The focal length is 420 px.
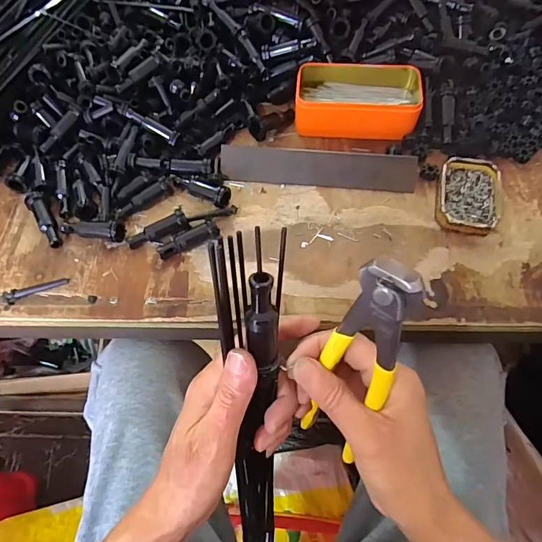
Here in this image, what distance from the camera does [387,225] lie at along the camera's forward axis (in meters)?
0.453

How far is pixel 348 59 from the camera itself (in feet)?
1.636

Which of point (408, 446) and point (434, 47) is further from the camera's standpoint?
point (434, 47)

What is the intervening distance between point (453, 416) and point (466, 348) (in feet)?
0.249

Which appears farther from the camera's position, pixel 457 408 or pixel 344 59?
pixel 344 59

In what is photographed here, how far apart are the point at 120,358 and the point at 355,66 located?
0.443 m

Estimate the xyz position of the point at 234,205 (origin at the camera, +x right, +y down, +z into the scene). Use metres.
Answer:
(-0.041, -0.073, 0.470)

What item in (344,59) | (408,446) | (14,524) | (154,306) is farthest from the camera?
(14,524)

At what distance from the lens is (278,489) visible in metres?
0.981

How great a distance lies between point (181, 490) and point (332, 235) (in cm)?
28.8

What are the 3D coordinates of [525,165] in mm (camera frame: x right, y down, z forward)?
(290, -120, 481)

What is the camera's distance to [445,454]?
0.414 meters

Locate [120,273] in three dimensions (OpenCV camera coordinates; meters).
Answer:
(-0.154, 0.002, 0.432)

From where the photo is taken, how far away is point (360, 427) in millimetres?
245

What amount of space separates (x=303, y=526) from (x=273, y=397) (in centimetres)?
81.6

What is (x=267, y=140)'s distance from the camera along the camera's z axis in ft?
1.679

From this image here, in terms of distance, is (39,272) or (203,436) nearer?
(203,436)

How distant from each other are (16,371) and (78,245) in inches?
25.34

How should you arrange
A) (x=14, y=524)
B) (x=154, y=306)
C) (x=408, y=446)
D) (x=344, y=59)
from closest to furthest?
(x=408, y=446) → (x=154, y=306) → (x=344, y=59) → (x=14, y=524)

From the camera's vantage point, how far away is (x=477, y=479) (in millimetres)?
408

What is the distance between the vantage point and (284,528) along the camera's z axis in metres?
0.924

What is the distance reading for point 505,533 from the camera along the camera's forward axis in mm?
409

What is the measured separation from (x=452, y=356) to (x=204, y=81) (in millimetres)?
423
